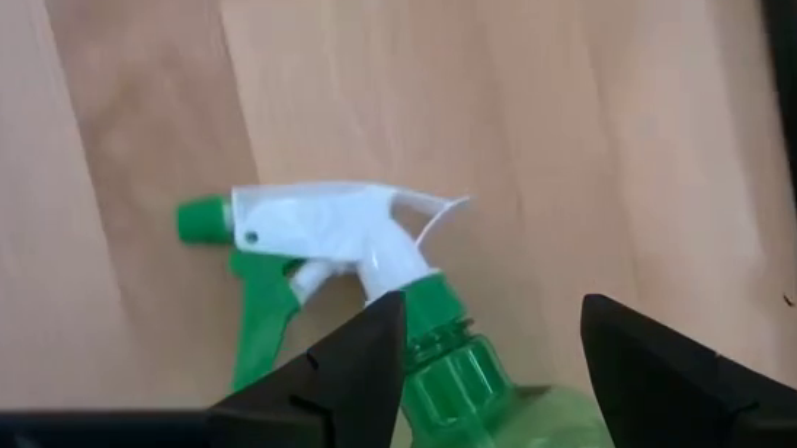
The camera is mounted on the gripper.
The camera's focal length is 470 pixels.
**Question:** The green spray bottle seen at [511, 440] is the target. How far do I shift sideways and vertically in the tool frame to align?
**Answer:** right 0.2 inches, then down 1.8 inches

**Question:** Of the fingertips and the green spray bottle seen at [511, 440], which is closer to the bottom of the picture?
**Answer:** the green spray bottle seen at [511, 440]

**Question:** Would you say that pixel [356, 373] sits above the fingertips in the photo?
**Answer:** no

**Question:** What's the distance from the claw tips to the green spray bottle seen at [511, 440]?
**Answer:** roughly 1.8 inches

